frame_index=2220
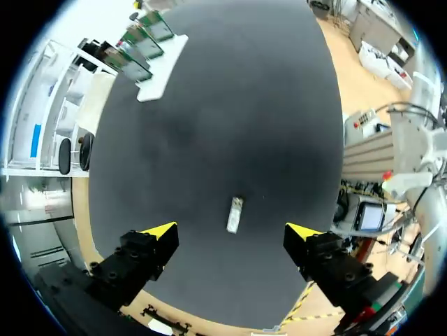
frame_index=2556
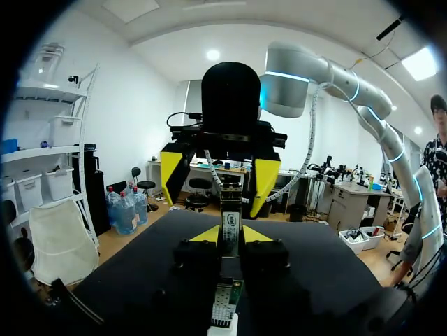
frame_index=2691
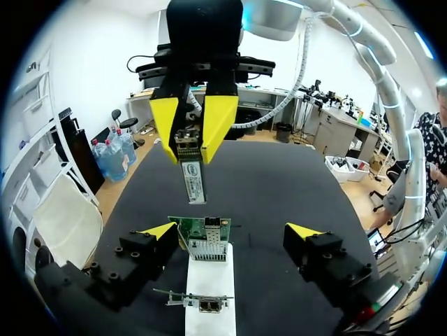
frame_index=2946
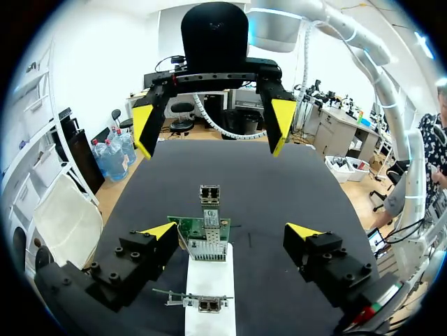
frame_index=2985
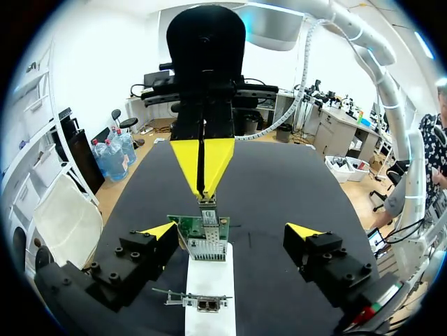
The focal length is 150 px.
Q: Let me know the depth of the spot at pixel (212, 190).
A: 100 mm, roughly.
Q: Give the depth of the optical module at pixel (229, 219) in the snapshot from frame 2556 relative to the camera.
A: Somewhere near 113 mm.
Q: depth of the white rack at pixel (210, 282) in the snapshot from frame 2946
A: Approximately 192 mm.
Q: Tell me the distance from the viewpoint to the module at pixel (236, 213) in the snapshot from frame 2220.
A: Estimated at 214 mm.
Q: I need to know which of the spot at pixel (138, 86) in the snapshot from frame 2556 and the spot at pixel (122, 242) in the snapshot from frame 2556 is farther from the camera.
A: The more distant is the spot at pixel (138, 86) in the snapshot from frame 2556.
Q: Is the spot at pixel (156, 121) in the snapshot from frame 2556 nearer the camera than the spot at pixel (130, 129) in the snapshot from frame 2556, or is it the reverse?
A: Looks like the spot at pixel (130, 129) in the snapshot from frame 2556.
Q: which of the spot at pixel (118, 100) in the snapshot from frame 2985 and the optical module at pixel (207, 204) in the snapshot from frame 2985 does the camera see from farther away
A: The spot at pixel (118, 100) in the snapshot from frame 2985.
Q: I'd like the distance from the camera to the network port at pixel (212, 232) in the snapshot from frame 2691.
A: About 145 mm from the camera.
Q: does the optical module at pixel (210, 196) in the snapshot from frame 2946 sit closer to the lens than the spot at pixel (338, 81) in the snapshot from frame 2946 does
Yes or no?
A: yes
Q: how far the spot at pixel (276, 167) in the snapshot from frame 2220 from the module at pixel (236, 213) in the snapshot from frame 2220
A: My estimate is 91 mm.
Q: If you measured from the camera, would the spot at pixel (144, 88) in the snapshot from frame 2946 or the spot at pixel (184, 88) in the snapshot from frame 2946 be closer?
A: The spot at pixel (184, 88) in the snapshot from frame 2946 is the nearer one.
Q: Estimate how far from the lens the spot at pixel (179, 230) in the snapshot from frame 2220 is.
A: Roughly 239 mm.
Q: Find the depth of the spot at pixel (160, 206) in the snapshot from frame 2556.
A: Depth: 2307 mm.
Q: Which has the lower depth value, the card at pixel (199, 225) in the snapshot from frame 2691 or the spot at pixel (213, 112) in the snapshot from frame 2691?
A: The spot at pixel (213, 112) in the snapshot from frame 2691, it seems.
